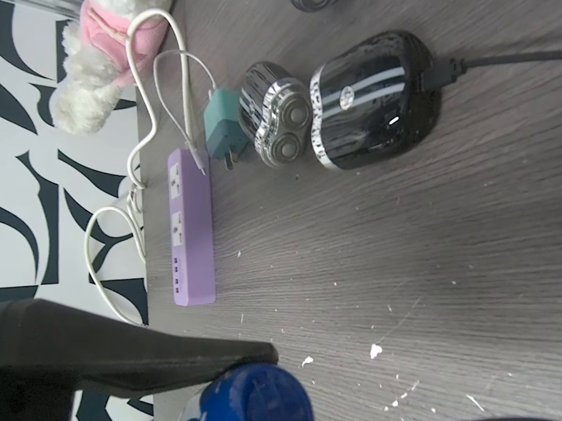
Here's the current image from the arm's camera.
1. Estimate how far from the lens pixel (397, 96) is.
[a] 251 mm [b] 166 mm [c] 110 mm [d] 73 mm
b
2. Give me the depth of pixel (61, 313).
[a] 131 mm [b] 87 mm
a
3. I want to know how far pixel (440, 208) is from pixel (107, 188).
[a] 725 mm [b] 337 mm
a
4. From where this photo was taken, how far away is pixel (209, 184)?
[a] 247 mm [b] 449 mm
b
